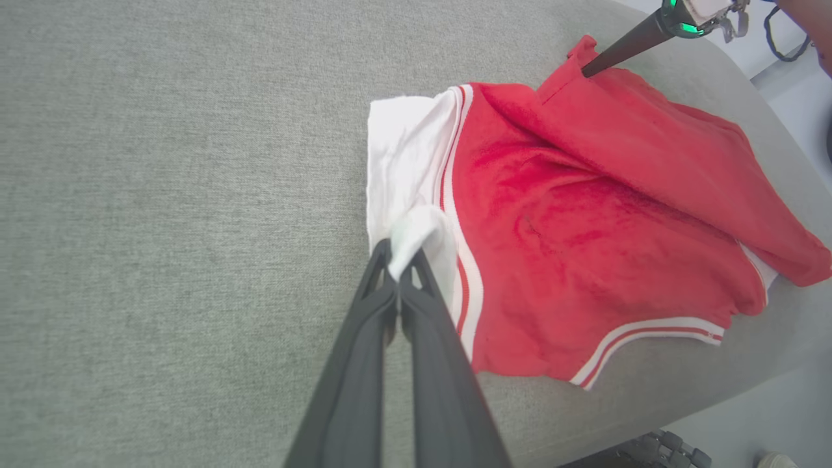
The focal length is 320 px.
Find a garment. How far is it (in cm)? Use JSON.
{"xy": [631, 234], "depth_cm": 23.7}
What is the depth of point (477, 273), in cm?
18.3
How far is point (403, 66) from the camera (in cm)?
22.9
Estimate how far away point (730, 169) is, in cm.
30.0
